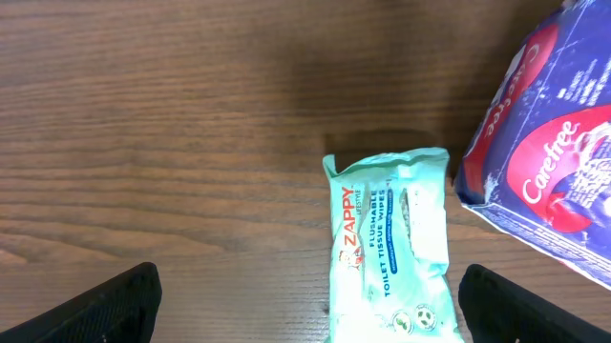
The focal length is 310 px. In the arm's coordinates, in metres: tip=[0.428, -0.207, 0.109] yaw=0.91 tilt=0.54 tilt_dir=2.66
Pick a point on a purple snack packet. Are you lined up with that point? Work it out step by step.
Purple snack packet: pixel (533, 179)
Going straight down, the gripper lands at: (324, 233)
Gap right in the picture ≈ 0.101 m
Gap up in the picture ≈ 0.034 m
Picture right, in the arm's axes = (cos(yaw), sin(yaw)) = (cos(0.91), sin(0.91)) = (0.614, 0.790)
Picture up, in the arm's axes = (-sin(yaw), cos(yaw)) = (-0.790, 0.614)
Move = gap right · picture right + gap up · picture up = 0.101 · (0.614, 0.790) + 0.034 · (-0.790, 0.614) = (0.035, 0.101) m
Target = tip + move = (0.428, -0.207) + (0.035, 0.101) = (0.463, -0.106) m
Distance to move = √(0.035² + 0.101²) = 0.107 m
Lined up (within 0.02 m)? 0.107 ≥ 0.02, so no
